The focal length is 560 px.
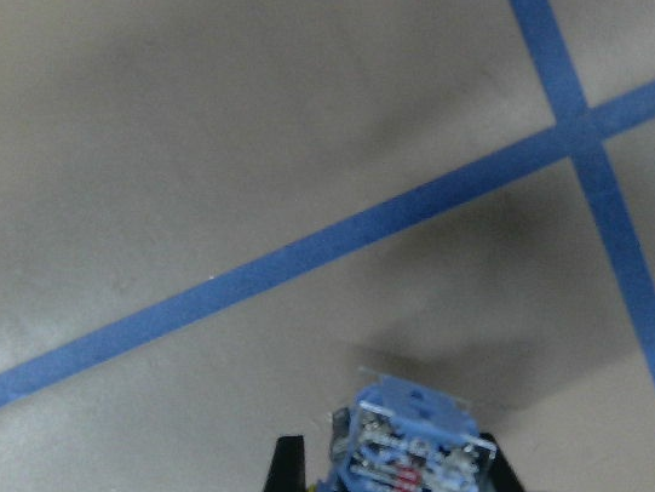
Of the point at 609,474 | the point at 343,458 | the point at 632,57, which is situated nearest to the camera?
the point at 343,458

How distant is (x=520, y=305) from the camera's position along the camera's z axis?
0.171 meters

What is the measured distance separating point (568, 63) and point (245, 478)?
0.163m

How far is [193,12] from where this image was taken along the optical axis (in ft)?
0.534

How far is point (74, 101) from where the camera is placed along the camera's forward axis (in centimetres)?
16.9

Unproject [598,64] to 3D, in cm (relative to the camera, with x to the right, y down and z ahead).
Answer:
(7.8, -5.2, 15.8)

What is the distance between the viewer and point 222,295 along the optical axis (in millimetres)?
176

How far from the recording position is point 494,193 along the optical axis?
16.6 centimetres

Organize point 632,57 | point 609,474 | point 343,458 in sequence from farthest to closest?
point 609,474 > point 632,57 > point 343,458

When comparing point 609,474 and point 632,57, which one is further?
point 609,474

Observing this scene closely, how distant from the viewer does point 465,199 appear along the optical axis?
0.546ft

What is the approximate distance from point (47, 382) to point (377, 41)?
0.148 m

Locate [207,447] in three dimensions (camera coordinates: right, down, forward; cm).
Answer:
(-3.9, 6.6, 18.4)

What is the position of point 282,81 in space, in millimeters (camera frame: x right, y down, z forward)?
(-13, -48, 164)

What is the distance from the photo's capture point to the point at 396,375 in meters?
0.176

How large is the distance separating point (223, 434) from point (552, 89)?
14.7cm

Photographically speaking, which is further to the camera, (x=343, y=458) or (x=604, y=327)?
(x=604, y=327)

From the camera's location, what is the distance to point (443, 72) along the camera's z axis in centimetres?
16.1

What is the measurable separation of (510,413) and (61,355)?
0.145 meters

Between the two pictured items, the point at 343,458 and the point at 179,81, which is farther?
the point at 179,81

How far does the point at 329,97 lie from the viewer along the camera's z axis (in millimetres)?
164

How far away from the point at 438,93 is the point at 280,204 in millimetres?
57

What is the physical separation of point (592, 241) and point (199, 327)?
124mm
